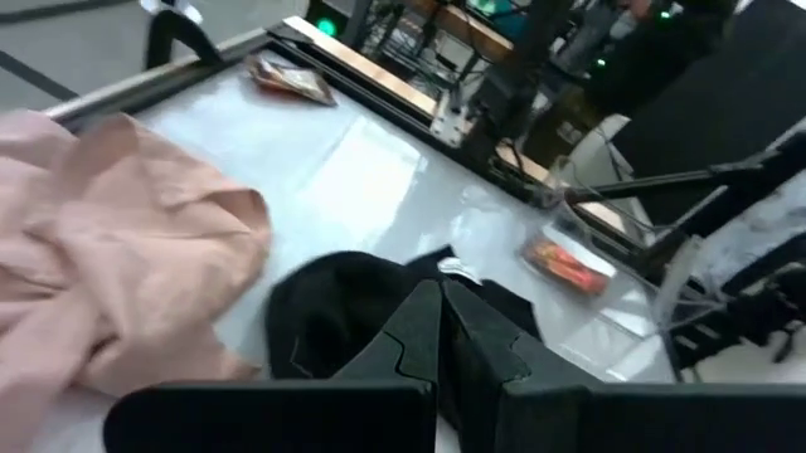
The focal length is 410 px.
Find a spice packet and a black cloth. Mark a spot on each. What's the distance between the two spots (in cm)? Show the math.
Spice packet: pixel (300, 81), depth ≈ 58.8 cm
Black cloth: pixel (334, 302), depth ≈ 28.8 cm
Difference in the image plane ≈ 28.5 cm
Depth difference = 58.8 - 28.8 = 30.0 cm
Total distance = √(difference in the image plane² + depth difference²) = √(28.5² + 30.0²) = 41.4 cm
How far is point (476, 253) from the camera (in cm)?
52.6
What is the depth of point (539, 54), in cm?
53.8
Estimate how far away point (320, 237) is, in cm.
41.7
